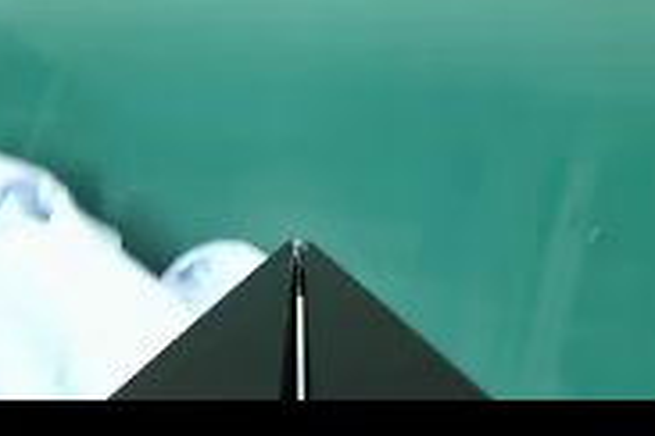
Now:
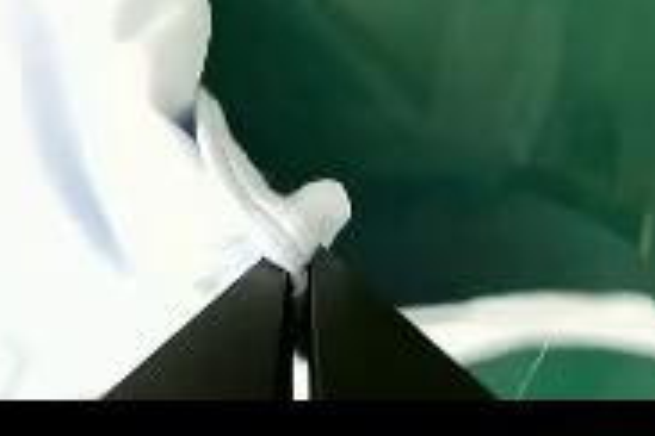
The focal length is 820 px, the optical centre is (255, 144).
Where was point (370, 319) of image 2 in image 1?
on the gripper
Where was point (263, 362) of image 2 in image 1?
on the gripper
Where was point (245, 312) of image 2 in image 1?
on the gripper
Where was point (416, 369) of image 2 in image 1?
on the gripper
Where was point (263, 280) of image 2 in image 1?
on the gripper
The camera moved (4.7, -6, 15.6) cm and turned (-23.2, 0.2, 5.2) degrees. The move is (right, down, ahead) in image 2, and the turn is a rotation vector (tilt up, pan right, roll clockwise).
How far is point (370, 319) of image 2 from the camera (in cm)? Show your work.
In image 1: it moves with the camera, so can't triangulate
Depth by eye ≈ 12.6 cm
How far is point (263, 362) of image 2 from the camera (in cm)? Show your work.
In image 1: it moves with the camera, so can't triangulate
Depth by eye ≈ 11.4 cm
